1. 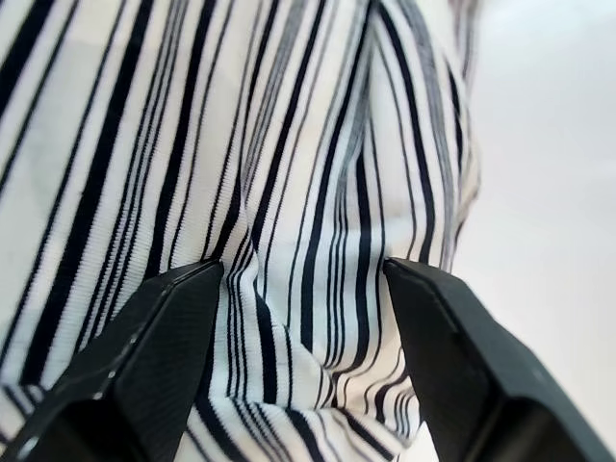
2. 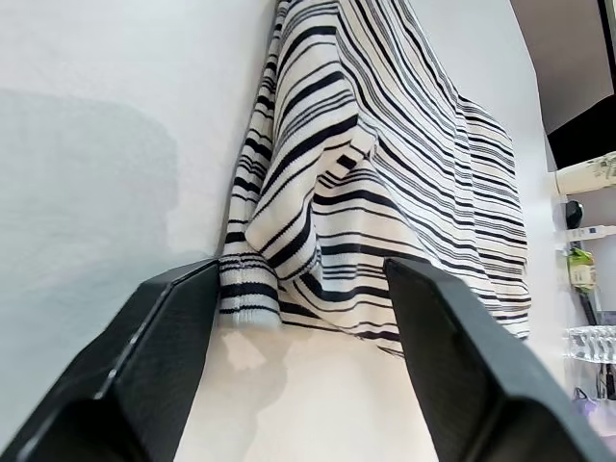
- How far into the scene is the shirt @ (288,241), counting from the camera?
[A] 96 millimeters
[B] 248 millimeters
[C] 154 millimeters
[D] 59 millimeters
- A
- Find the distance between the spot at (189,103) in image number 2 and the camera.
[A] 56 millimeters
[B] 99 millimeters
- B
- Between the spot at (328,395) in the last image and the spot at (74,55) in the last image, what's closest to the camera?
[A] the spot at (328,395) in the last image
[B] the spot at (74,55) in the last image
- B
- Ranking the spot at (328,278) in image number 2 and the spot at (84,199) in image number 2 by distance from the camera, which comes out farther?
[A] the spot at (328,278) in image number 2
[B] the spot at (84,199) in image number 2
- A
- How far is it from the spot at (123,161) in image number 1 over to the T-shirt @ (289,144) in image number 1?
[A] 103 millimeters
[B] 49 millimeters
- B
